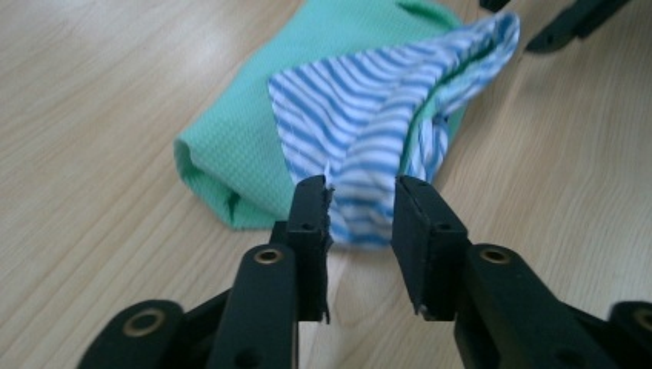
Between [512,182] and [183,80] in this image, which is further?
[183,80]

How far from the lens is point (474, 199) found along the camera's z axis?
16.0 cm

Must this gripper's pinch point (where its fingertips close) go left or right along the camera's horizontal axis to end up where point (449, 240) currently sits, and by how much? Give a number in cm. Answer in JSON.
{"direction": "right", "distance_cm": 1.7}

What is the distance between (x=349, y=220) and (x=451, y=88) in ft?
0.24

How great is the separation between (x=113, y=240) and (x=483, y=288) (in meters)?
0.17

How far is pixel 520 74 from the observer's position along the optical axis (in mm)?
195

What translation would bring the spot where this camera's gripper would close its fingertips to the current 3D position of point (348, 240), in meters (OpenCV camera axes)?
(0.000, 0.018, 0.031)

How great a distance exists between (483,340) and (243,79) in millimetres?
155

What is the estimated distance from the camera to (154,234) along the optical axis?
0.16 metres

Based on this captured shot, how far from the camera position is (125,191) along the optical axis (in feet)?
0.58

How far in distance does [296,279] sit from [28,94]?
25.0cm

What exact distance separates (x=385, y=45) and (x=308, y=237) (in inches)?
6.11

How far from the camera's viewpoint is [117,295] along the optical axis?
150 millimetres

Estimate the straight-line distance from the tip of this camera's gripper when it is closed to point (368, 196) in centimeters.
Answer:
1.7

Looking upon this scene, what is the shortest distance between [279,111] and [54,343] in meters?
0.14

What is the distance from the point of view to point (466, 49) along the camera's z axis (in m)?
0.14

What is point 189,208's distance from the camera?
0.17m

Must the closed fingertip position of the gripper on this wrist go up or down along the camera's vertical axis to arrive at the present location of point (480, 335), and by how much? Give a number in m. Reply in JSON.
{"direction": "down", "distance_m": 0.024}

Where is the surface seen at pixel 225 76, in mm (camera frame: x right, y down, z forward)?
(-63, -68, 211)

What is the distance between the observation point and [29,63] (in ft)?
0.75

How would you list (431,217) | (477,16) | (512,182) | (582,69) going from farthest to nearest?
(477,16), (582,69), (512,182), (431,217)

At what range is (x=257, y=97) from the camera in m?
0.16

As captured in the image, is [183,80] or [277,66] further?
[183,80]

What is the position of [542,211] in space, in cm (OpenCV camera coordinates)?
(10.2, 1.3, 15.5)

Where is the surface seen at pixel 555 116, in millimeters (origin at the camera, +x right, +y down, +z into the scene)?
(126, -37, 180)

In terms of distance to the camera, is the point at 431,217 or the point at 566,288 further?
the point at 566,288

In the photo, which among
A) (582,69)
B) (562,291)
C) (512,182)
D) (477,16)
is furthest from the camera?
(477,16)
